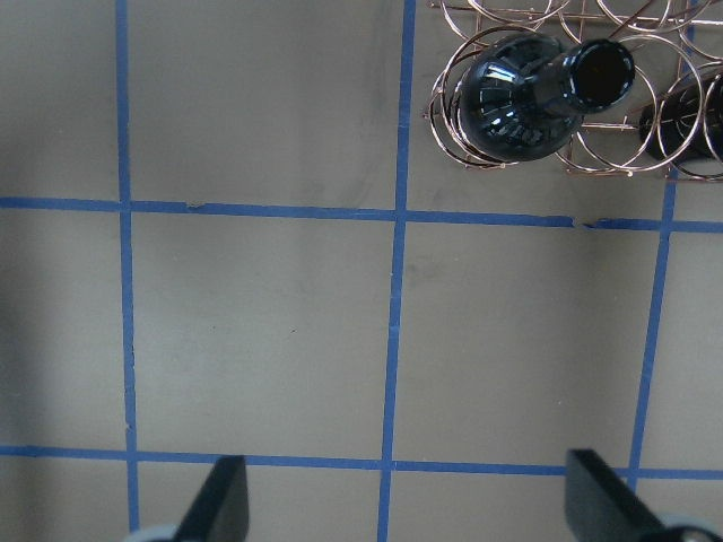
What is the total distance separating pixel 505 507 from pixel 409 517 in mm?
94

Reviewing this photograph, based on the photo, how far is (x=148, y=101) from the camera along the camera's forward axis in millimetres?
450

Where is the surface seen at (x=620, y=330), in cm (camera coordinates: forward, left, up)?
(48.2, -23.3, -5.8)

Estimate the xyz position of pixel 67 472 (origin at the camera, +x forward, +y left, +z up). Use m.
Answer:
(0.506, 0.293, -0.200)

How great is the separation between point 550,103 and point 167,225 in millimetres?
353

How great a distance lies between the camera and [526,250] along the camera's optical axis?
470 mm

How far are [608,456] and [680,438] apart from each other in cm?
7.1

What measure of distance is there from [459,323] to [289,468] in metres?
0.215

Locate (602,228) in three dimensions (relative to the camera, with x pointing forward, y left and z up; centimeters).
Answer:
(46.7, -21.0, 3.5)

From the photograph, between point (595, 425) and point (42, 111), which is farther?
point (595, 425)

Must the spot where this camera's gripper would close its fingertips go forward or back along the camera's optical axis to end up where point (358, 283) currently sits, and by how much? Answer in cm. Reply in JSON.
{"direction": "forward", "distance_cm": 31.6}

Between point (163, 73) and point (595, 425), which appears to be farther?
point (595, 425)

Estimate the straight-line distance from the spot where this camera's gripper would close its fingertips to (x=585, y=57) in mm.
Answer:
166

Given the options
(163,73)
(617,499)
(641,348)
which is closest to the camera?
(617,499)

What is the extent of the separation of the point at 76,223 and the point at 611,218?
0.479 meters

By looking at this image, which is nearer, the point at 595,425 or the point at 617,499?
the point at 617,499

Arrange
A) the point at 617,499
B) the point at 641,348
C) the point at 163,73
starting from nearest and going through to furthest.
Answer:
the point at 617,499
the point at 163,73
the point at 641,348

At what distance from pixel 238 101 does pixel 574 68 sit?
31.9 cm

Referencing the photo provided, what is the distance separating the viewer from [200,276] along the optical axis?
1.558 ft

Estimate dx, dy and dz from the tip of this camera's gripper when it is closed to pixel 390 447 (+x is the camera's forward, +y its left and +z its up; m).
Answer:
(0.341, -0.010, -0.113)

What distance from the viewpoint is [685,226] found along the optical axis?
466 mm

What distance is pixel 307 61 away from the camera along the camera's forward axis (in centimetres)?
44.5

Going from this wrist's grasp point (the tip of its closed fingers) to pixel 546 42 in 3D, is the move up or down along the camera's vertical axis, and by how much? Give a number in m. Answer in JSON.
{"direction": "up", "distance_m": 0.184}

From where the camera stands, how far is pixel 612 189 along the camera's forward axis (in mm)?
462

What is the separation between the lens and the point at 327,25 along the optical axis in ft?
1.444

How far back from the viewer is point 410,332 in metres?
0.483

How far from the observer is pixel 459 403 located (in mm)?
494
